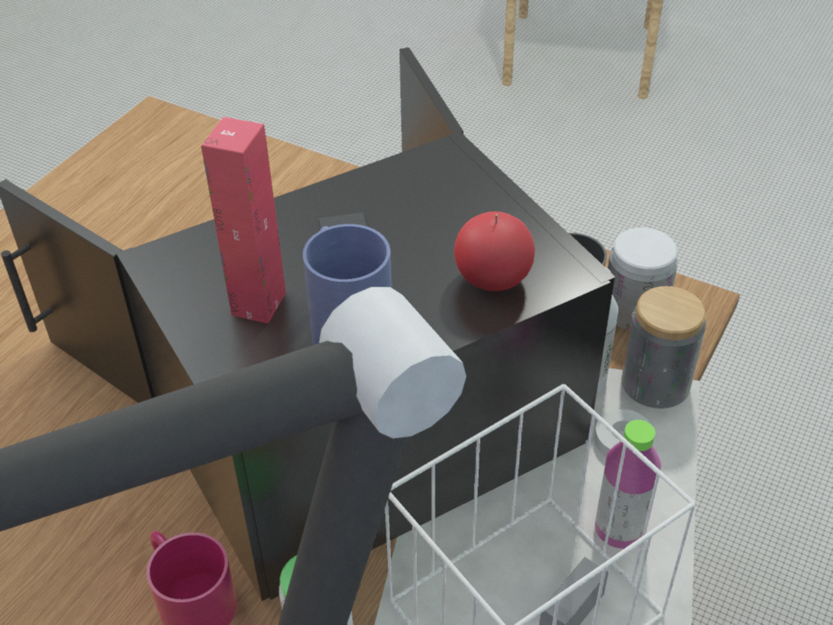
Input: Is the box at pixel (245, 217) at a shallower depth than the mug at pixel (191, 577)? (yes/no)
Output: yes
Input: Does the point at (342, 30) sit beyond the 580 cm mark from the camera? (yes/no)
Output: no
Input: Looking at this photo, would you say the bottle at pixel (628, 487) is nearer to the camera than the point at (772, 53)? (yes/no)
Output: yes
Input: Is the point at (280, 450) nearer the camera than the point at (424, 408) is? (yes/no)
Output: no
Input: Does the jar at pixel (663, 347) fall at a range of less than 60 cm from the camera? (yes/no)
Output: no
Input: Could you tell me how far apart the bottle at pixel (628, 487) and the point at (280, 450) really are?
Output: 36.6 cm
